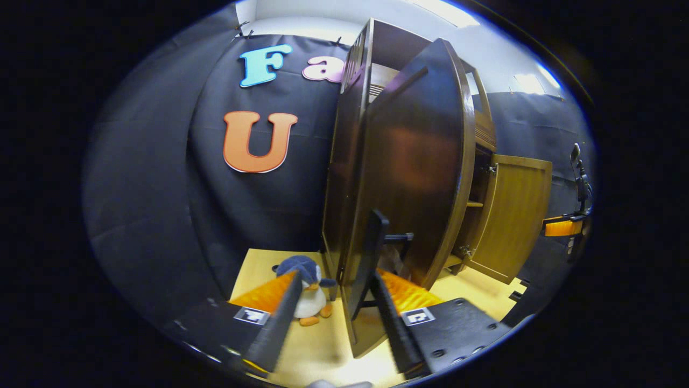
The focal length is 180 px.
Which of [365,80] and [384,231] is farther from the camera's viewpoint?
[365,80]

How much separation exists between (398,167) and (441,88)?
10.1 cm

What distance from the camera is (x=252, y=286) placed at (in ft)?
1.303

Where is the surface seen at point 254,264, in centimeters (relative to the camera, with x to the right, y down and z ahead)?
(-32.4, 28.4, 52.8)

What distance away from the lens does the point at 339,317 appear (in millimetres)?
338

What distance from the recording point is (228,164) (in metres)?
0.544

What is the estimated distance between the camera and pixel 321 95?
626 mm

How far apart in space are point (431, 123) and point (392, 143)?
80mm

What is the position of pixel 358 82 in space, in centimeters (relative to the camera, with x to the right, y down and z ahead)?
(3.8, -31.4, 33.4)

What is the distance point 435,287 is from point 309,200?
62.9cm

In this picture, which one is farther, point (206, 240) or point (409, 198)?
point (206, 240)

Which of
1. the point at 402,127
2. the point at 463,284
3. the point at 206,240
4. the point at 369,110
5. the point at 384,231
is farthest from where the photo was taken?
the point at 206,240

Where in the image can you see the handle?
(395, 237)

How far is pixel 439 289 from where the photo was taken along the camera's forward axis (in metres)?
0.460

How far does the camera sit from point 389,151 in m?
0.193

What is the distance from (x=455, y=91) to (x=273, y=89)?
735 millimetres

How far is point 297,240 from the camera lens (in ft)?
2.337

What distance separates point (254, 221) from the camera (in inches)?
25.07
